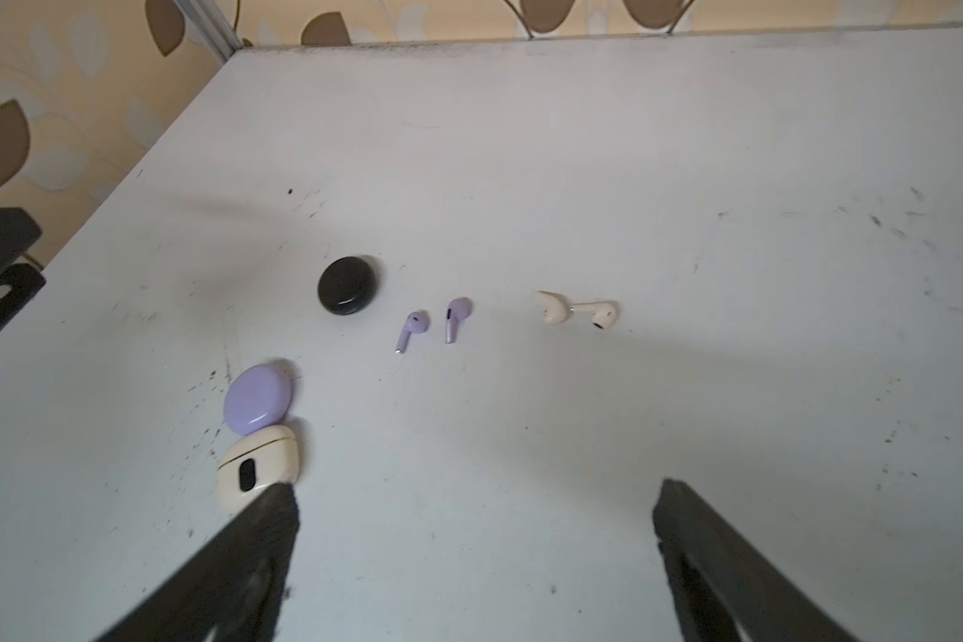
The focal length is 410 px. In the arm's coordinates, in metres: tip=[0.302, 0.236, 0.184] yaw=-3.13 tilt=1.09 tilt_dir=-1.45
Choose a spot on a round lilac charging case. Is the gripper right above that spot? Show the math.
Round lilac charging case: pixel (259, 395)
Spot straight below the gripper: (536, 551)
Gap right in the picture ≈ -0.193 m
Gap up in the picture ≈ 0.091 m
Picture right, in the arm's axes = (cos(yaw), sin(yaw)) = (cos(-3.13), sin(-3.13)) = (-1.000, -0.012)
Picture up, in the arm's axes = (-sin(yaw), cos(yaw)) = (0.012, -1.000)
Move = gap right × picture right + gap up × picture up = -0.193 × (-1.000, -0.012) + 0.091 × (0.012, -1.000) = (0.194, -0.089) m
Target = tip + move = (0.302, 0.236) + (0.194, -0.089) = (0.496, 0.147) m
Distance to move = √(0.194² + (-0.089)²) = 0.213 m
Lined up (within 0.02 m)? 0.213 ≥ 0.02, so no
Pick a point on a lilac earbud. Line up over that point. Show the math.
Lilac earbud: pixel (418, 319)
Spot straight below the gripper: (536, 551)
Gap right in the picture ≈ -0.076 m
Gap up in the picture ≈ 0.142 m
Picture right, in the arm's axes = (cos(yaw), sin(yaw)) = (cos(-3.13), sin(-3.13)) = (-1.000, -0.012)
Picture up, in the arm's axes = (-sin(yaw), cos(yaw)) = (0.012, -1.000)
Move = gap right × picture right + gap up × picture up = -0.076 × (-1.000, -0.012) + 0.142 × (0.012, -1.000) = (0.078, -0.141) m
Target = tip + move = (0.302, 0.236) + (0.078, -0.141) = (0.380, 0.095) m
Distance to move = √(0.078² + (-0.141)²) = 0.161 m
Lined up before moving (within 0.02 m)? 0.161 ≥ 0.02, so no
